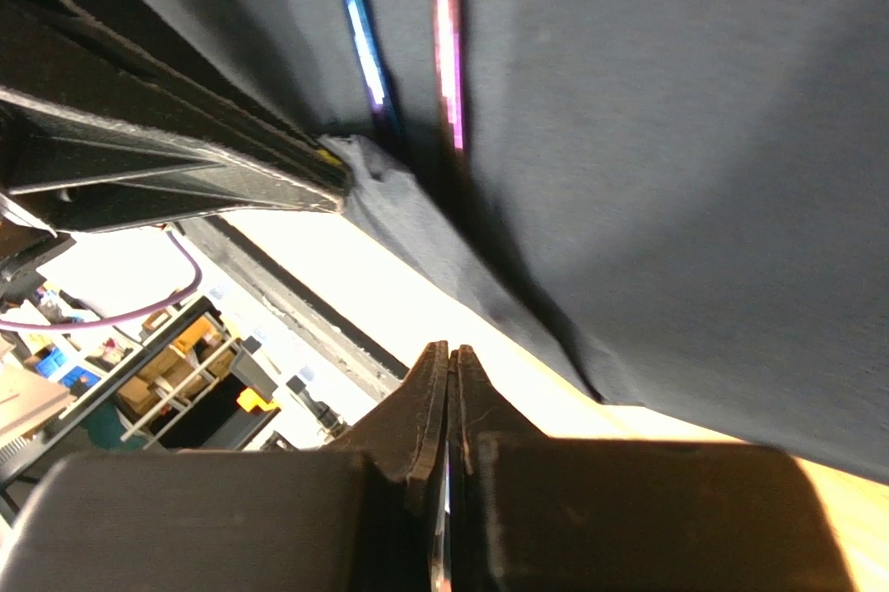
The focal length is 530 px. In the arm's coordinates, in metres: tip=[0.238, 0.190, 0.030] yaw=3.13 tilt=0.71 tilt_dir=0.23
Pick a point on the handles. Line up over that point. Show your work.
Handles: pixel (447, 62)
Spot straight below the gripper: (486, 310)
Offset right in the picture ~ -0.012 m
Offset up in the picture ~ 0.078 m
Picture right, in the arm's axes = (cos(yaw), sin(yaw)) = (cos(3.13), sin(3.13)) = (-1.000, 0.012)
Picture up, in the arm's axes = (-sin(yaw), cos(yaw)) = (-0.012, -1.000)
Move = offset right * picture right + offset up * picture up = -0.012 * (-1.000, 0.012) + 0.078 * (-0.012, -1.000) = (0.011, -0.078) m
New position = tip + move = (0.238, 0.190) + (0.011, -0.078) = (0.249, 0.112) m
Length of the move = sqrt(0.011**2 + (-0.078)**2) = 0.079 m
Already lined up (within 0.02 m)? 0.079 >= 0.02, so no
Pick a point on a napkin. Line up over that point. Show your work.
Napkin: pixel (695, 210)
Spot straight below the gripper: (486, 310)
Offset right in the picture ~ 0.036 m
Offset up in the picture ~ 0.072 m
Picture right, in the arm's axes = (cos(yaw), sin(yaw)) = (cos(3.13), sin(3.13)) = (-1.000, 0.012)
Picture up, in the arm's axes = (-sin(yaw), cos(yaw)) = (-0.012, -1.000)
Move = offset right * picture right + offset up * picture up = 0.036 * (-1.000, 0.012) + 0.072 * (-0.012, -1.000) = (-0.037, -0.072) m
New position = tip + move = (0.238, 0.190) + (-0.037, -0.072) = (0.201, 0.118) m
Length of the move = sqrt((-0.037)**2 + (-0.072)**2) = 0.081 m
Already lined up (within 0.02 m)? 0.081 >= 0.02, so no
